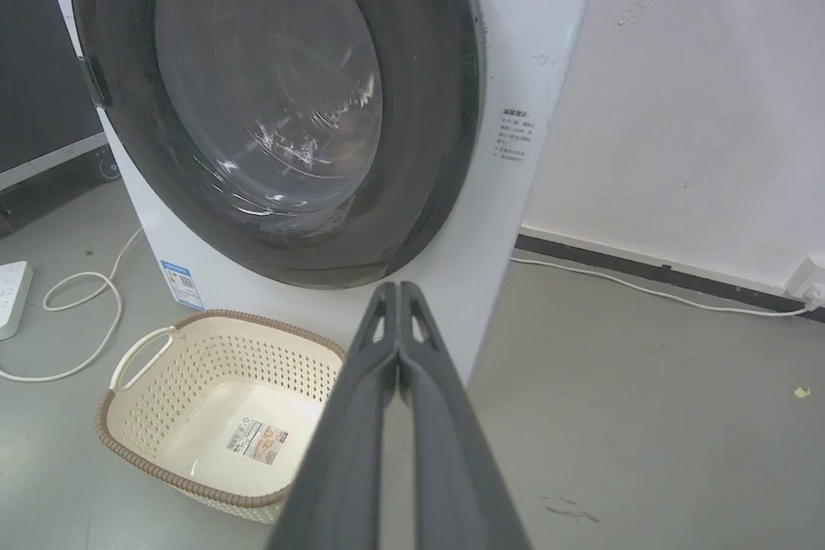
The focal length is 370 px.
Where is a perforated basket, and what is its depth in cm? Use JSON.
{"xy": [208, 421], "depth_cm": 60.3}
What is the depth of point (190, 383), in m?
0.607
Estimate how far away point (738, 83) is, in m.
0.654
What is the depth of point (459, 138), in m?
0.318
